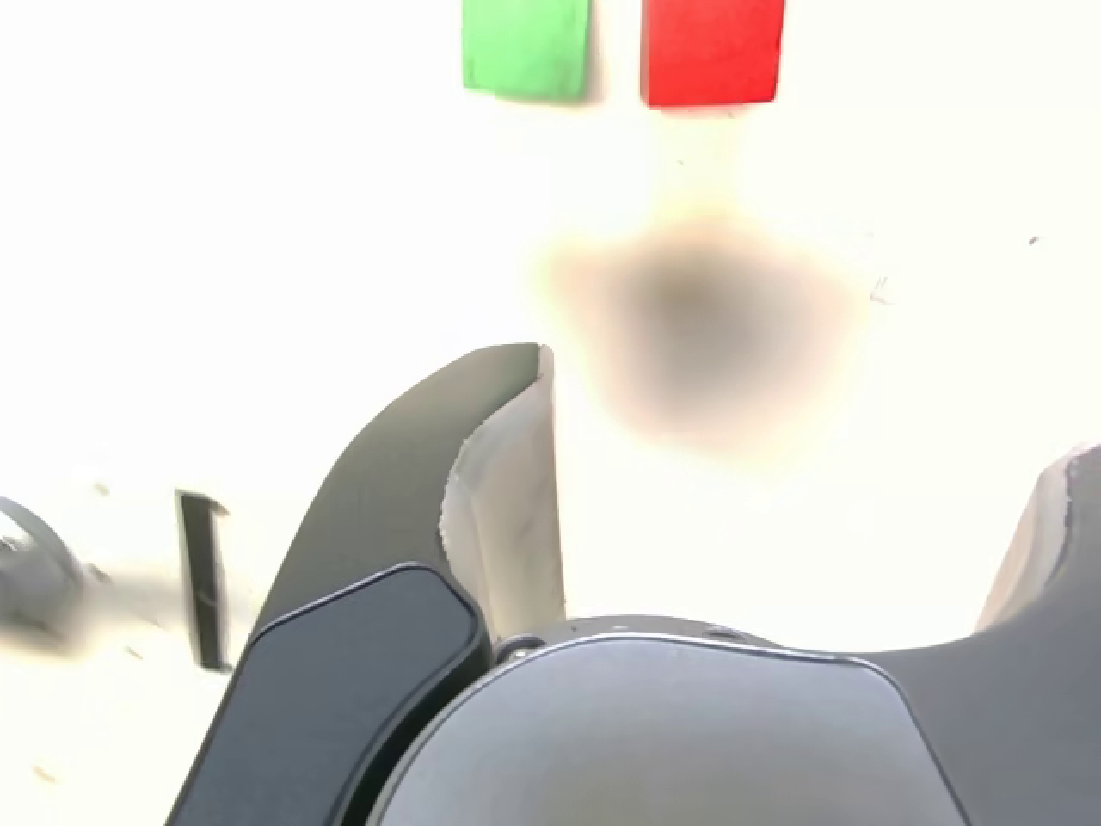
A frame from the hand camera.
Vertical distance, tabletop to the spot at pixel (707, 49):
4.1 cm
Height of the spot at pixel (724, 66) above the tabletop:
4.1 cm
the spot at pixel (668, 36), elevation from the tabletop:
4.1 cm
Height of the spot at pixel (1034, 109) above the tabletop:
0.0 cm
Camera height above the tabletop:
27.5 cm
